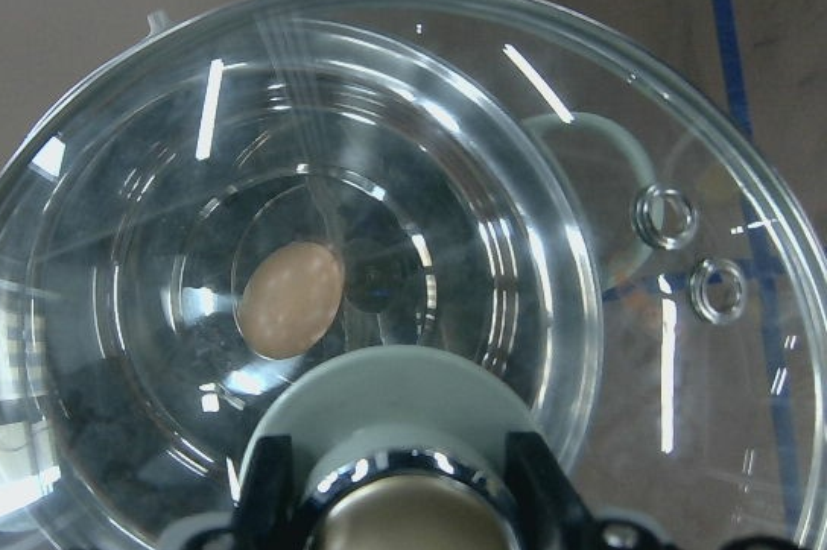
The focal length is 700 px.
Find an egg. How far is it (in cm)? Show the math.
Position in the image: (289, 300)
Endpoints: (249, 280), (334, 318)
Apparent span = √((334 - 249)² + (318 - 280)²) = 93 px
Actual span ≈ 4.3 cm
Depth = focal length · actual span / apparent span = 700 · 4.3 / 93 = 32.4 cm
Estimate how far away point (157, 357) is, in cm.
29.6
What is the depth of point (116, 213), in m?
0.260
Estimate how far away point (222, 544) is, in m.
0.109
